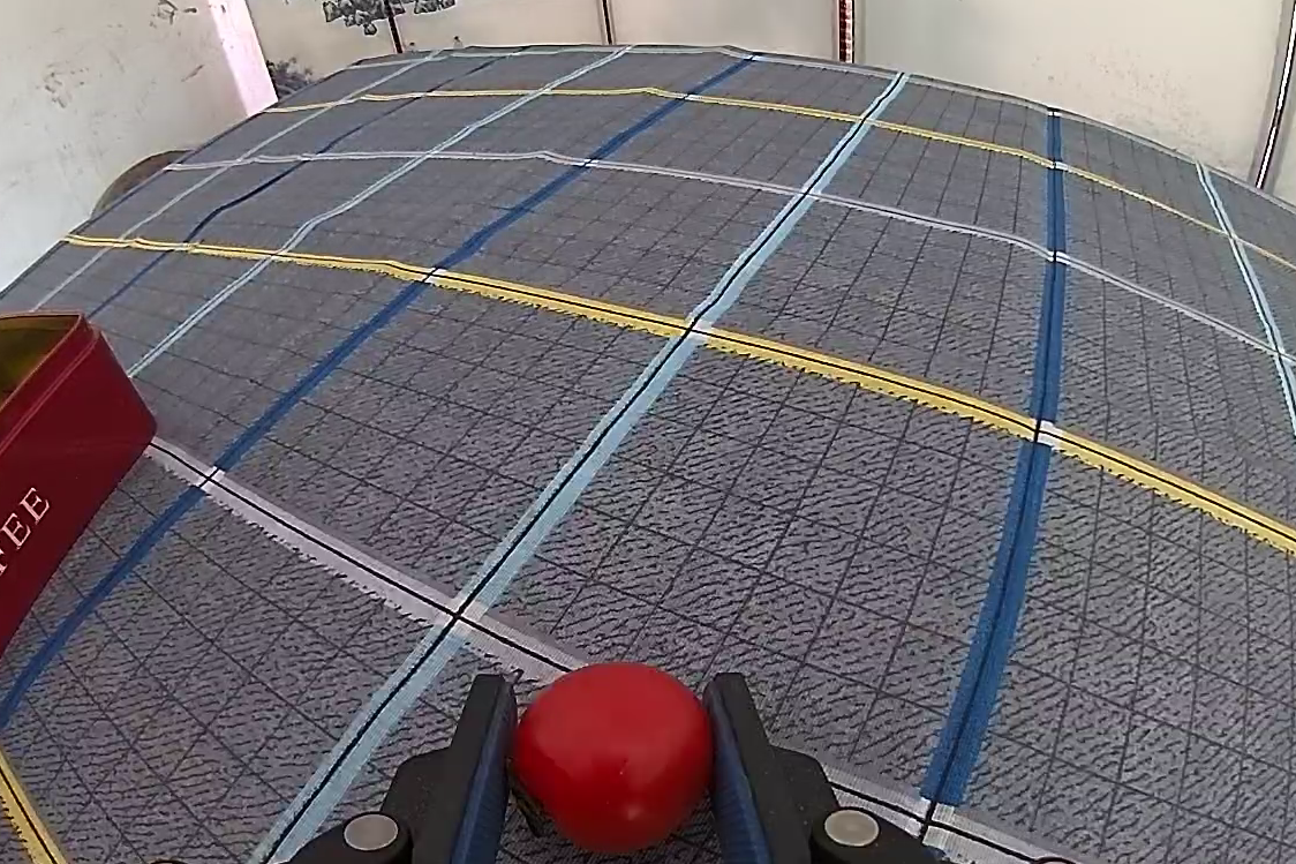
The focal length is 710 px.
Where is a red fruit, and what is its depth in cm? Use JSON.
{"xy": [612, 749], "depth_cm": 10.2}
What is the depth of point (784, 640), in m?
0.14
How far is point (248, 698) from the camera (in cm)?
14.2
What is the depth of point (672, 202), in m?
0.26
